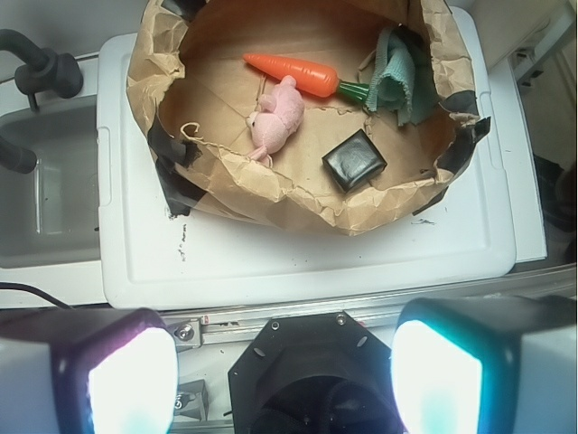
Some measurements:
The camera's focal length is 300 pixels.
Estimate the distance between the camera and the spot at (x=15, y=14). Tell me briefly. That's 259 millimeters.
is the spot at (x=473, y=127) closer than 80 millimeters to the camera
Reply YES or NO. NO.
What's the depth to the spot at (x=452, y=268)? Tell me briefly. Close to 282 millimeters.
